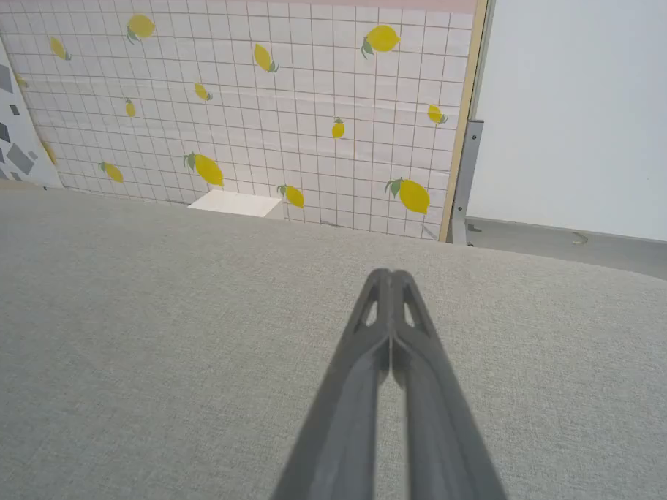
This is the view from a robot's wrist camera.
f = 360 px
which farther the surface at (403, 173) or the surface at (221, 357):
the surface at (403, 173)
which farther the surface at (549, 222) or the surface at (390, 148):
the surface at (549, 222)
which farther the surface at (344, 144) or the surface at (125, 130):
the surface at (125, 130)
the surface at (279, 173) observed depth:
102.4 cm
